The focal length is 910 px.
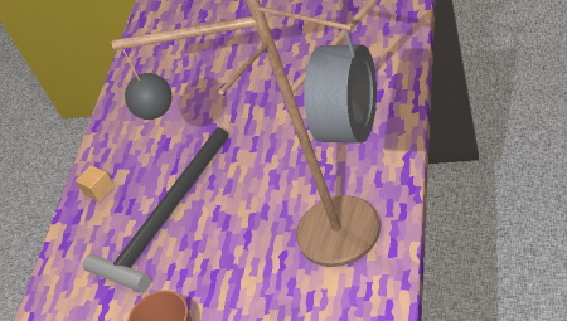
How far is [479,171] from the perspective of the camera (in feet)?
6.951

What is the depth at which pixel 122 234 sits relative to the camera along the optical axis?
141.0 centimetres

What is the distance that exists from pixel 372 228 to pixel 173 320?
30.1cm

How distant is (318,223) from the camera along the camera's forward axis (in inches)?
51.22

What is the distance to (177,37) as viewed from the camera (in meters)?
1.030

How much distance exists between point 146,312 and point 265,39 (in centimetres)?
42.0

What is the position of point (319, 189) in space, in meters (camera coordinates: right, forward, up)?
(0.048, 1.219, -0.039)

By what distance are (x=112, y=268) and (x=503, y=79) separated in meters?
1.307

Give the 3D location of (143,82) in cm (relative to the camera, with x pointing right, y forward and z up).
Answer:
(-16.6, 108.2, 9.2)

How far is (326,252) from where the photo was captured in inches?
49.67

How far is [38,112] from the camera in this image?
2727mm

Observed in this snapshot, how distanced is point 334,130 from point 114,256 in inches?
21.43

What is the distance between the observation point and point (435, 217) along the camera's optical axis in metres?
2.065

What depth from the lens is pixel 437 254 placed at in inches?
78.49
